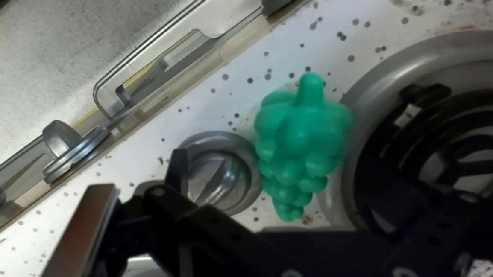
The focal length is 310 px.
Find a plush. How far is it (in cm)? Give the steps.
Location: (300, 140)
Edges: (257, 113), (331, 172)
Apparent size = sqrt((331 - 257)^2 + (172 - 113)^2) = 95 px
Physical size ≈ 4.1 cm
Depth = focal length * physical size / apparent size = 310 * 4.1 / 95 = 13.4 cm
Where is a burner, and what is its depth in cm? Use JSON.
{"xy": [454, 149], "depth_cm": 14.2}
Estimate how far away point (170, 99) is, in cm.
17.1
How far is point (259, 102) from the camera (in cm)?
15.9
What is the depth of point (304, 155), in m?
0.135
